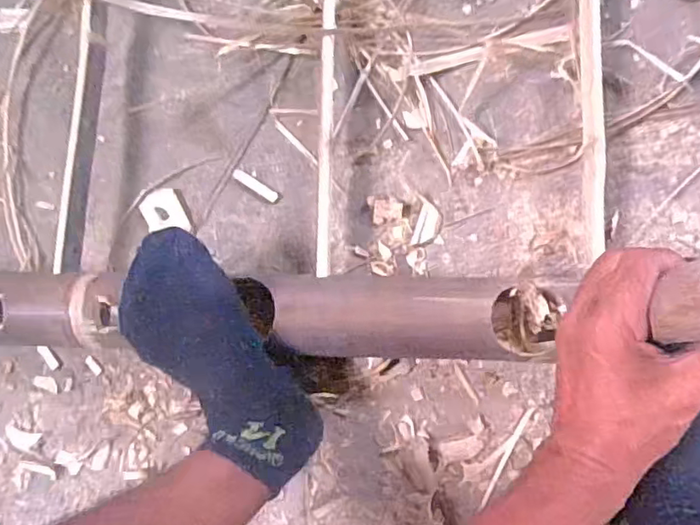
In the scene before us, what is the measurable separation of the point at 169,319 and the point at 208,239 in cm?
13.1

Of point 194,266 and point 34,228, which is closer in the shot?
point 194,266

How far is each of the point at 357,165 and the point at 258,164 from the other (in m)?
0.10

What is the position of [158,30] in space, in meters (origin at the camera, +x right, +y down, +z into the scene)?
(-0.190, -0.231, 0.575)

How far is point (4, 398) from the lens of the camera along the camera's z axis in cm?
57.6

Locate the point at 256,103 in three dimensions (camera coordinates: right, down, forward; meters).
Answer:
(-0.092, -0.156, 0.567)

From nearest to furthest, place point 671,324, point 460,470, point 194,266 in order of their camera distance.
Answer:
1. point 671,324
2. point 194,266
3. point 460,470

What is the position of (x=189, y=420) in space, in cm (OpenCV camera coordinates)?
(-15.3, 15.0, 54.7)

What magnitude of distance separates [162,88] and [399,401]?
1.268 feet

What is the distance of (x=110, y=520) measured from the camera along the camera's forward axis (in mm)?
331

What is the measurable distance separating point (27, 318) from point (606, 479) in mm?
468

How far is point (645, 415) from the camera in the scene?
0.32 meters

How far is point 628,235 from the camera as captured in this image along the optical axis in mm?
518

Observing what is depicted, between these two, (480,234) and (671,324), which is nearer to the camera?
(671,324)

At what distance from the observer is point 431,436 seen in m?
0.52

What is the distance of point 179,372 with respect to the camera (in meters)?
0.45

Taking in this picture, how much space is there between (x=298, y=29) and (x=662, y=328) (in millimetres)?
410

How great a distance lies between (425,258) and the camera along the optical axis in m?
0.54

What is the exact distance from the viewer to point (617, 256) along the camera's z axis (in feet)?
1.09

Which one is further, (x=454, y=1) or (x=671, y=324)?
(x=454, y=1)

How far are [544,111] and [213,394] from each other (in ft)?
1.27

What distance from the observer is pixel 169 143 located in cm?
57.9

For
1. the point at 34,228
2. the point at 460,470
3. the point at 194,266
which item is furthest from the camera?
the point at 34,228
